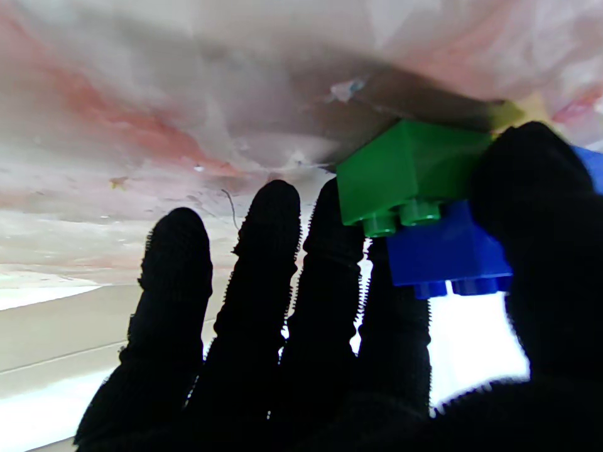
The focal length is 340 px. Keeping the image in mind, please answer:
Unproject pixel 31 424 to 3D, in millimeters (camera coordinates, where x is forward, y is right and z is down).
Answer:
(317, -252, 186)

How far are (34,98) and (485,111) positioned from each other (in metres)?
0.10

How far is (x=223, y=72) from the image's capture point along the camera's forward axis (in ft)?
0.21

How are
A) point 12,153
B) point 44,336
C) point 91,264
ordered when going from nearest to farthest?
1. point 12,153
2. point 91,264
3. point 44,336

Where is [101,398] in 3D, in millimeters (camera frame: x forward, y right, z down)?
(96, -56, 48)

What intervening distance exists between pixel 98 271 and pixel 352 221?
254 mm

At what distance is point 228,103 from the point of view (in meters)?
0.07

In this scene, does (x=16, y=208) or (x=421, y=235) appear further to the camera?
(x=16, y=208)

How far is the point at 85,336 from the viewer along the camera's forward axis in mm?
358

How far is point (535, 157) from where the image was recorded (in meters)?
0.07

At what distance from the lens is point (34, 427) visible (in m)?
0.32

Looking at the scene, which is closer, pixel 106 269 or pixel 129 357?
pixel 129 357

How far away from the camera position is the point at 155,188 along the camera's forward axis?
114 mm

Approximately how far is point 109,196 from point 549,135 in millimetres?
127

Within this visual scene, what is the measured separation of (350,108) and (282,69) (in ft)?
0.07

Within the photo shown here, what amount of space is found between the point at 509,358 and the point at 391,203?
2.546 ft

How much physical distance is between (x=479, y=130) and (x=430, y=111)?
0.02m

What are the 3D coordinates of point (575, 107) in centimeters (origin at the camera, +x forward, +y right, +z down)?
(8.7, 7.0, -3.0)

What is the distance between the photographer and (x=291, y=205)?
113 mm

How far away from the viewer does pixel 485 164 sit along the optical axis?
7.9cm

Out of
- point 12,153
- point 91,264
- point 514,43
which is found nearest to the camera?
point 514,43

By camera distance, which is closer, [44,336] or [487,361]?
[44,336]

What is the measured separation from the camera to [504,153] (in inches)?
2.90
